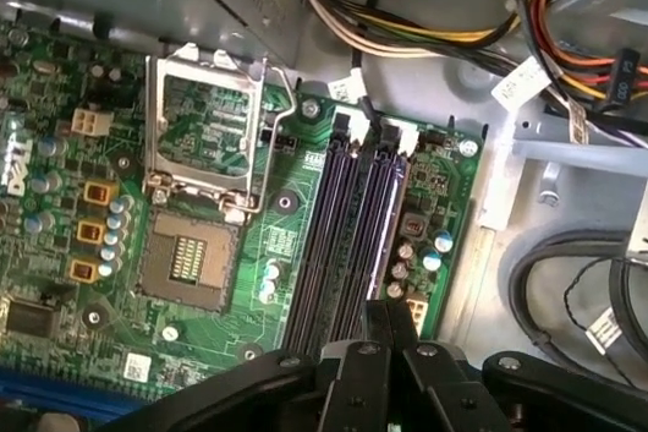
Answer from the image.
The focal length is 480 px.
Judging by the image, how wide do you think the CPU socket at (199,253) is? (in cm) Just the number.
4.2
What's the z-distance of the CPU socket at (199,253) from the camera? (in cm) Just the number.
22.2
